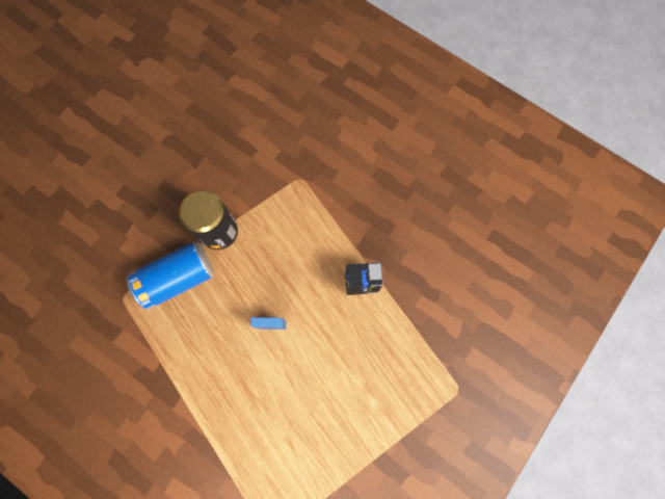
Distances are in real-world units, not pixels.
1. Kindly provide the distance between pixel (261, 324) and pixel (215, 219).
around 6.7 inches
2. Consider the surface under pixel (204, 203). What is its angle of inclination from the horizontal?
around 0°
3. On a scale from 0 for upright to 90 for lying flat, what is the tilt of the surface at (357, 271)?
around 90°
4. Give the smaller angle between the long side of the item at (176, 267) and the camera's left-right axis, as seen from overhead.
around 28°
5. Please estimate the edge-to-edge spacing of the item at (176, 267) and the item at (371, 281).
around 8.4 inches
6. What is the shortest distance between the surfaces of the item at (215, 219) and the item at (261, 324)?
around 5.3 inches
